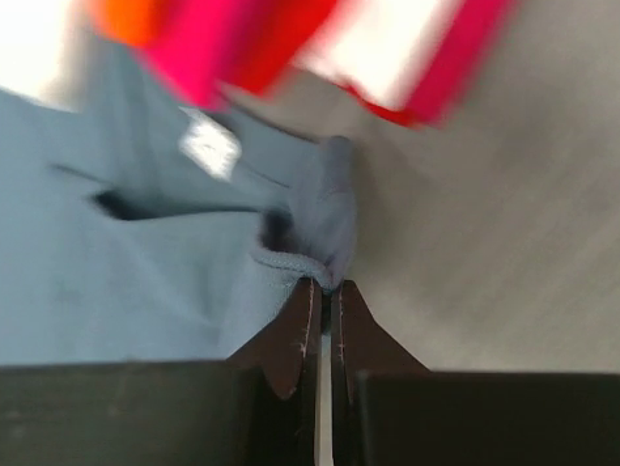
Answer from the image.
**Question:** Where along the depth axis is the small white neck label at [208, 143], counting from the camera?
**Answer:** Approximately 24.4 cm.

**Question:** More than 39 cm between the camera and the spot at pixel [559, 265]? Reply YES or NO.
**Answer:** NO

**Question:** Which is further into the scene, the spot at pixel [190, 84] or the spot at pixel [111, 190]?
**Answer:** I'd go with the spot at pixel [111, 190].

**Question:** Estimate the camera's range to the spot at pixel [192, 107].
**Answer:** The spot at pixel [192, 107] sits about 24.4 cm away.

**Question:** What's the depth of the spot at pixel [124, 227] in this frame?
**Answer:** It's roughly 29.0 cm from the lens.

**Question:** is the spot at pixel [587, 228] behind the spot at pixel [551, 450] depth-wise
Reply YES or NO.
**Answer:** YES

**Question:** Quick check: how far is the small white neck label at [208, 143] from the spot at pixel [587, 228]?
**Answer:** Somewhere around 16.6 cm.

